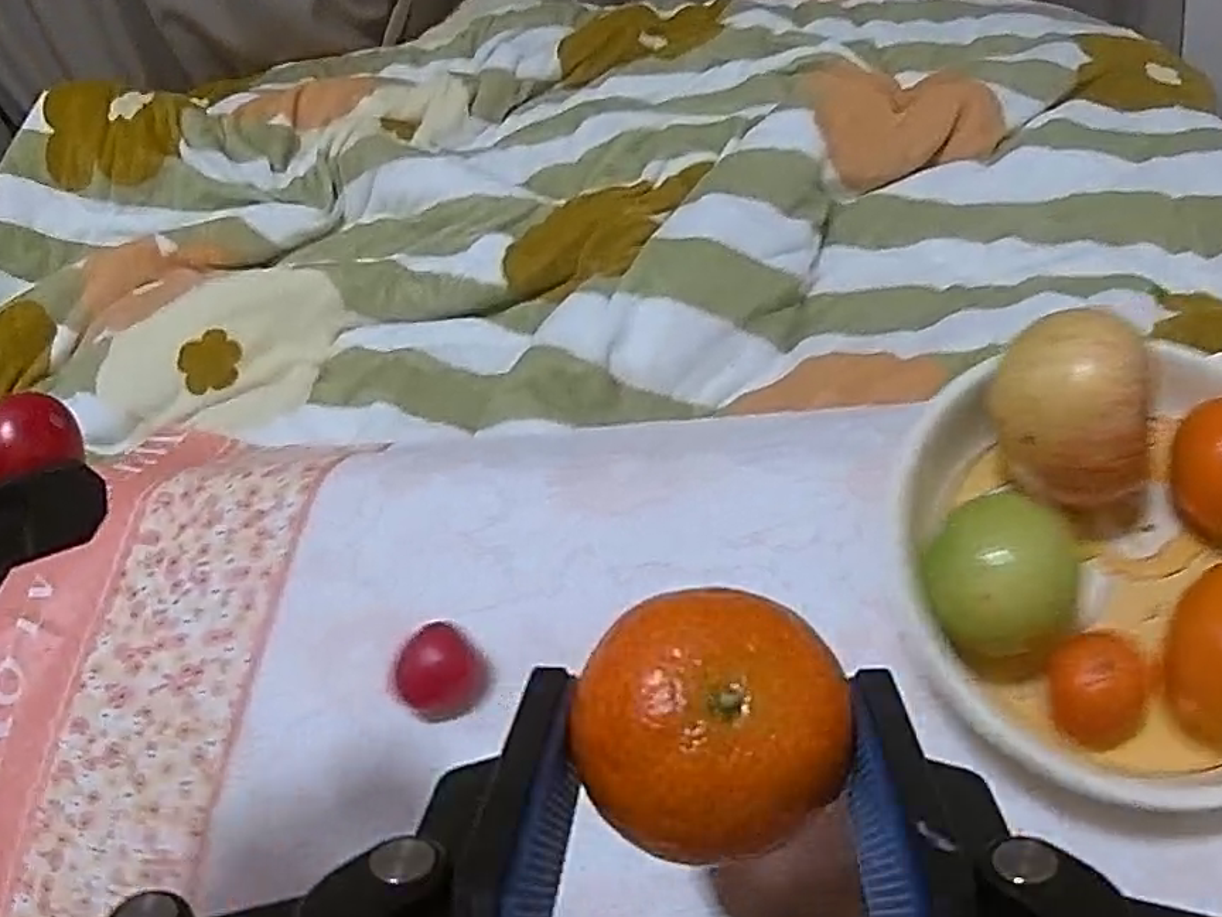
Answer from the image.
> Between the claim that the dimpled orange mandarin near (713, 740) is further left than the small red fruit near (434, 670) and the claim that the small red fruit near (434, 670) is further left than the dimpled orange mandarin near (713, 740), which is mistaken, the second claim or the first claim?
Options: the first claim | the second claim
the first claim
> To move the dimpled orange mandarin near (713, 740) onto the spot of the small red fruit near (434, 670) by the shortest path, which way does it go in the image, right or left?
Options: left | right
left
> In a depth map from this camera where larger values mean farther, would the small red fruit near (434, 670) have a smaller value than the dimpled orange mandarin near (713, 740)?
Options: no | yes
no
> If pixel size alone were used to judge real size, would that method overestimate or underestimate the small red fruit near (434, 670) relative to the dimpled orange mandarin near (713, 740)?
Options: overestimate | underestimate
underestimate
